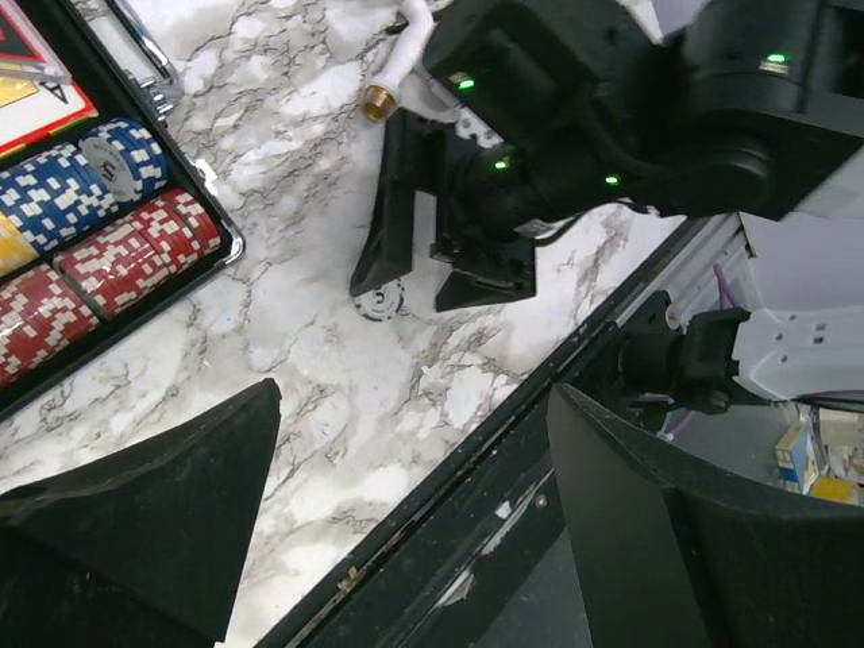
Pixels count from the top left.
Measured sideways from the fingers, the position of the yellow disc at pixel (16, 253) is 19 cm left.
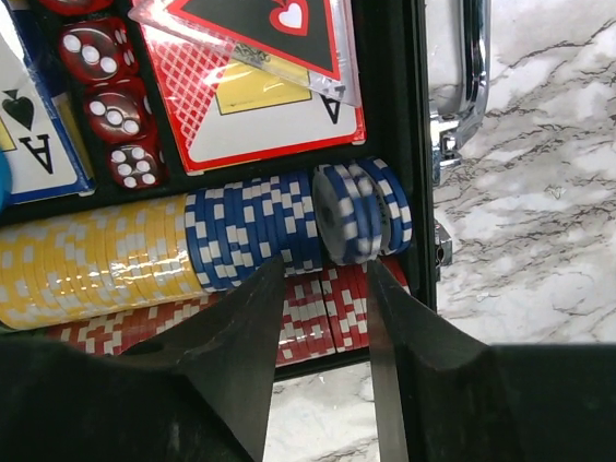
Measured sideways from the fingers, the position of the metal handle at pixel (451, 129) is 5 cm right.
